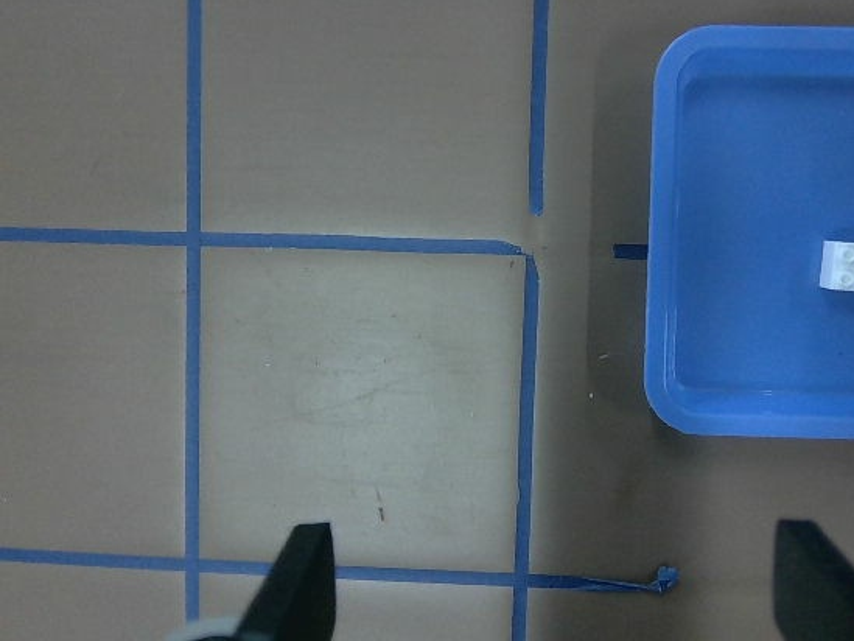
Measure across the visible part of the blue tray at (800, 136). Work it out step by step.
True span ≈ 26.4 cm
Edges: (819, 437), (826, 28)
Apparent span = sqrt((826 - 819)^2 + (437 - 28)^2) = 409 px
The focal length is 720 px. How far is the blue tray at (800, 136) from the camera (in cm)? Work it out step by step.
Depth = focal length * true span / apparent span = 720 * 26.4 / 409 = 46.5 cm
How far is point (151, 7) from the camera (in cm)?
50.4
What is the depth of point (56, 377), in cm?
52.4
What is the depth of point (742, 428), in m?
0.476
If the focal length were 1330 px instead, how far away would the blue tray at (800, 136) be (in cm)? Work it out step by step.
Depth = focal length * true span / apparent span = 1330 * 26.4 / 409 = 85.8 cm
